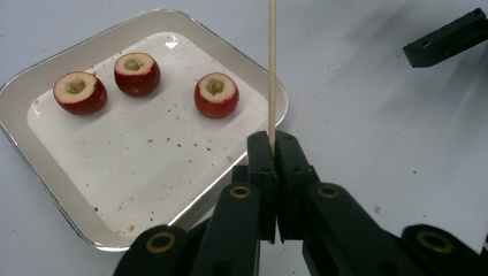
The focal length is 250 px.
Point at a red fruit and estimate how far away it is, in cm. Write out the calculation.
Location: (78, 90)
Endpoints: (79, 71), (79, 114)
Span in the image = 114 − 71 = 43 px
True span ≈ 2.9 cm
Distance from the camera = focal length × true span / span in the image = 250 × 2.9 / 43 = 16.9 cm
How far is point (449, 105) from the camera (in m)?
0.203
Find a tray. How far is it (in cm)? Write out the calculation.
Location: (131, 163)
Endpoints: (47, 190), (239, 51)
Span in the image = √((239 − 47)² + (190 − 51)²) = 237 px
True span ≈ 15.1 cm
Distance from the camera = focal length × true span / span in the image = 250 × 15.1 / 237 = 15.9 cm
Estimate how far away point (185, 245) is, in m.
0.056
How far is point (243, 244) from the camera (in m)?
0.052
